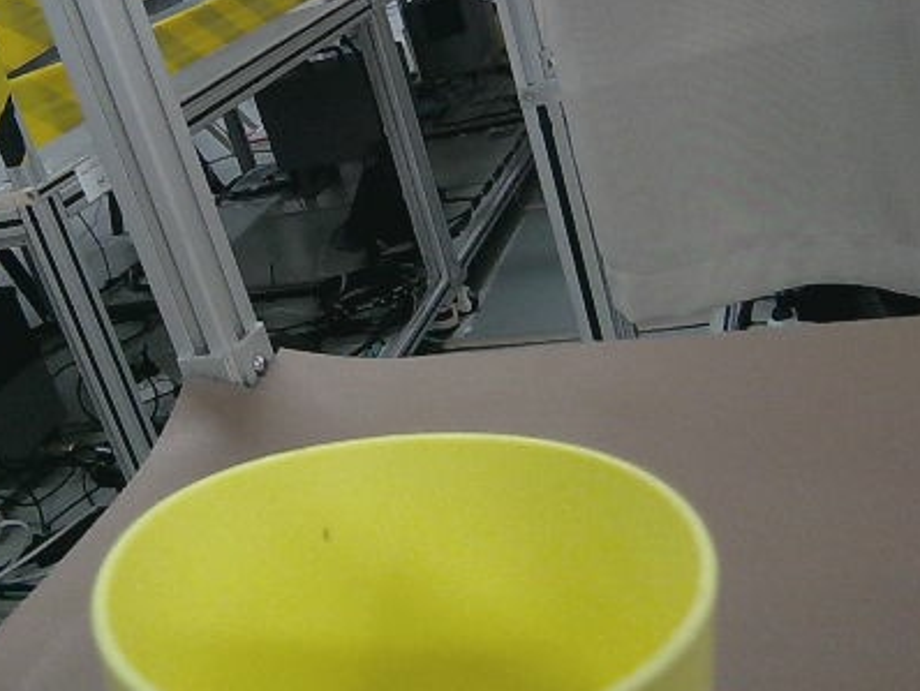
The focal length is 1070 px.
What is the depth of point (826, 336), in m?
0.41
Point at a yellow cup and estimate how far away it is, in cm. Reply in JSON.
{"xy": [398, 618], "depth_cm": 16.3}
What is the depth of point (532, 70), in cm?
102.5
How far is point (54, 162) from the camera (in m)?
1.37
